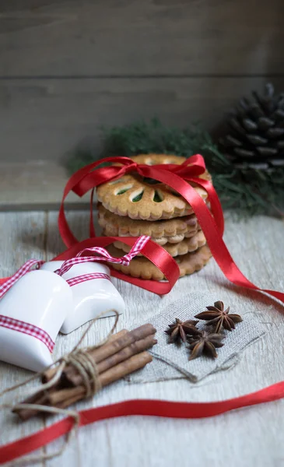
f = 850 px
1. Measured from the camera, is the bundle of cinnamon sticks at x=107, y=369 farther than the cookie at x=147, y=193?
no
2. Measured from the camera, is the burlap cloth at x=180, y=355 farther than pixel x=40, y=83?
no
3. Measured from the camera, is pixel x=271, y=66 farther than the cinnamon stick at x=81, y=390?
yes
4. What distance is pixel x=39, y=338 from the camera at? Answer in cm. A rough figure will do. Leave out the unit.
51
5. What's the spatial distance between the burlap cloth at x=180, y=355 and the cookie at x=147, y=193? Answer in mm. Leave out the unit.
126
